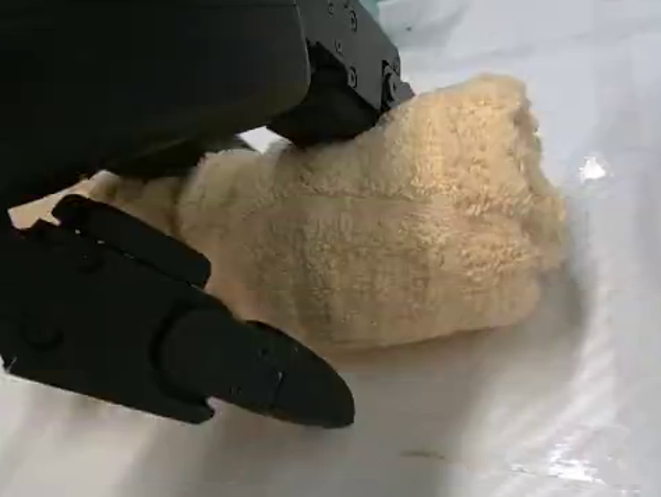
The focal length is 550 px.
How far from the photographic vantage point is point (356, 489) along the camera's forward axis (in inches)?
6.20

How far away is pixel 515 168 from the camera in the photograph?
0.137 metres

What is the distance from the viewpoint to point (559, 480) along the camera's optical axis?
0.137 m

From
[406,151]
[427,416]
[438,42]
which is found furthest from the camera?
[438,42]

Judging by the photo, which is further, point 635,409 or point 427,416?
point 427,416

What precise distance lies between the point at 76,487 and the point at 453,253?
0.537 feet

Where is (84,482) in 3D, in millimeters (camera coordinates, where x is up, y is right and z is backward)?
(-86, -90, -199)

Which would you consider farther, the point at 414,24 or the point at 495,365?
the point at 414,24

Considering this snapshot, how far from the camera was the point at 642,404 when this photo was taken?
0.142 m

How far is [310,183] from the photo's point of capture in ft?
0.481

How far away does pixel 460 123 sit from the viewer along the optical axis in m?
0.139

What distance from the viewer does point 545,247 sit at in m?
0.146

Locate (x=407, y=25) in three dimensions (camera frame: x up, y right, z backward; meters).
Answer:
(0.138, 0.048, -0.337)

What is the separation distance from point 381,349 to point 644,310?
0.079 metres

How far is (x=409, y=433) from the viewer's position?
0.532 ft

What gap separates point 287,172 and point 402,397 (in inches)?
3.06

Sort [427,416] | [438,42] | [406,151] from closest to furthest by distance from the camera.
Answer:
[406,151] → [427,416] → [438,42]

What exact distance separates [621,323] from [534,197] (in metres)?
0.050

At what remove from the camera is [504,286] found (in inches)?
5.54

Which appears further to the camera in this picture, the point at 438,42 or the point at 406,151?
the point at 438,42

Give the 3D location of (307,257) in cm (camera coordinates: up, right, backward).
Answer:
(-0.2, -0.6, -14.7)

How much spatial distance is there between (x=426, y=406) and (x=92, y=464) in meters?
0.128

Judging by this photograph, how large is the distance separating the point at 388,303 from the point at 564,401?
2.18 inches
